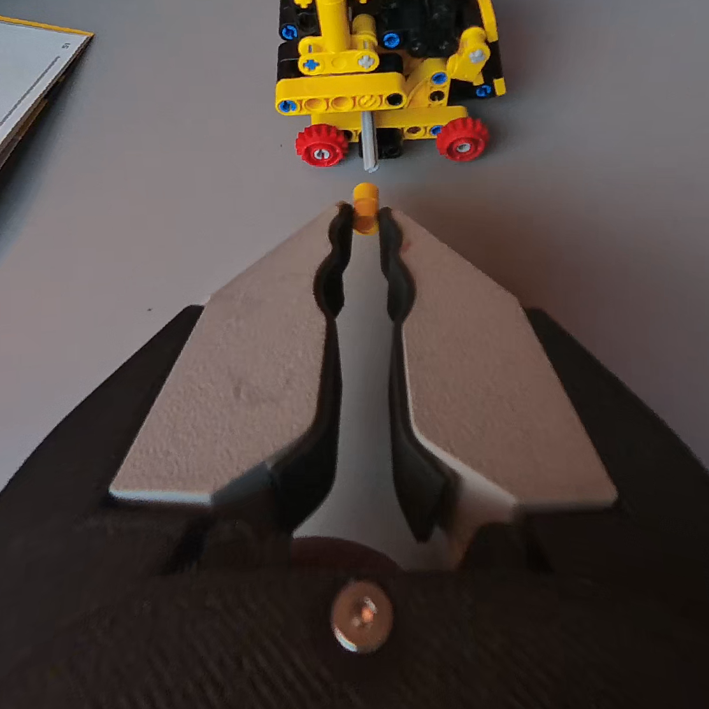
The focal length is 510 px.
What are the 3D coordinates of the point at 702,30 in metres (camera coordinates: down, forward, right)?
(-0.128, 0.178, 0.138)

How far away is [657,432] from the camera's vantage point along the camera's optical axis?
74 millimetres

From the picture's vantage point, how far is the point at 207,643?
5.4 cm

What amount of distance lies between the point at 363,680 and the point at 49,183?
189 millimetres

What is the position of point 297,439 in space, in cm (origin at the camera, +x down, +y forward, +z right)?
(1.1, 7.5, -0.8)

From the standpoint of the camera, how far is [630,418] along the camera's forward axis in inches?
3.01

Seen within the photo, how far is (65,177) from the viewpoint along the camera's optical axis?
177 mm

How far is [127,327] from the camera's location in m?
0.167

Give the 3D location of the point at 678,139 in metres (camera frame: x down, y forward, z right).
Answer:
(-0.078, 0.171, 0.118)

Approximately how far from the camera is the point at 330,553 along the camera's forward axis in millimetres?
153

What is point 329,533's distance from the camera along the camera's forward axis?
0.154 metres

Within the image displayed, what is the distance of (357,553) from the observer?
0.153 metres

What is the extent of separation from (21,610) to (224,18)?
0.207 metres

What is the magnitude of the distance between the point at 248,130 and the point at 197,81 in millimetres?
31

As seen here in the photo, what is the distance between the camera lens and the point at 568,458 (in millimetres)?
72
